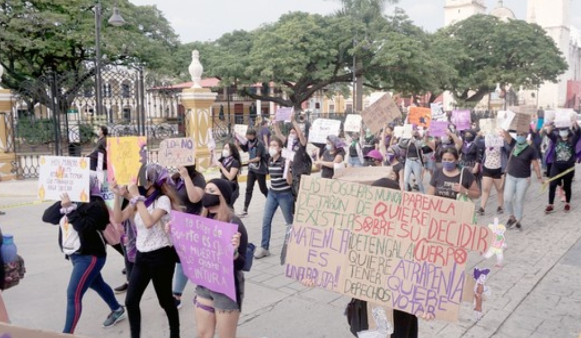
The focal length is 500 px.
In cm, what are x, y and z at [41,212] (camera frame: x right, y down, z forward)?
(-490, 86, 1015)

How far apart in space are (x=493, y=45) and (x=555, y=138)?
4166 centimetres

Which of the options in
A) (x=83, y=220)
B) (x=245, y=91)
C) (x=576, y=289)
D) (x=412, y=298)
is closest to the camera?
(x=412, y=298)

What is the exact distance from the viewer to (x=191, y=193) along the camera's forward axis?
464cm

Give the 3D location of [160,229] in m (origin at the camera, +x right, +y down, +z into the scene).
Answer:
(-1.03, 0.48, 4.05)

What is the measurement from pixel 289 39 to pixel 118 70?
53.9 feet

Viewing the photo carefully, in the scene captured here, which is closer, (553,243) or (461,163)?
(553,243)

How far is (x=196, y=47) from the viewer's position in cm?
3892

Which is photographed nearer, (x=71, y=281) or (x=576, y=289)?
(x=71, y=281)

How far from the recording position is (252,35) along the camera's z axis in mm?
35570

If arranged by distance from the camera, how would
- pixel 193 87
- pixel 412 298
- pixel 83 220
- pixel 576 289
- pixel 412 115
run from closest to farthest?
pixel 412 298
pixel 83 220
pixel 576 289
pixel 412 115
pixel 193 87

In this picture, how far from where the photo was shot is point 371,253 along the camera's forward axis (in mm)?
3127

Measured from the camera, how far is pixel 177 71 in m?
31.0

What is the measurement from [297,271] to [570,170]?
790cm

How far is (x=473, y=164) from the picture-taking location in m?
9.69

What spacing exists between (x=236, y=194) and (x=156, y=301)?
66.2 inches

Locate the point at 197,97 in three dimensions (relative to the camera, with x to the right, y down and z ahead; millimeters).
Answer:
(-2727, -2095, 14893)

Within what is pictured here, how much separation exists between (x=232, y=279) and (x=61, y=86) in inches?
534

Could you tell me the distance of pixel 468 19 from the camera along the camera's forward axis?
49865mm

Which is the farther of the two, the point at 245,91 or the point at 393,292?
the point at 245,91

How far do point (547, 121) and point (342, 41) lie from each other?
20766mm

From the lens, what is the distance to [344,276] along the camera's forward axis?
3200 millimetres

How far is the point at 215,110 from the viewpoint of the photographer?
53.6 meters
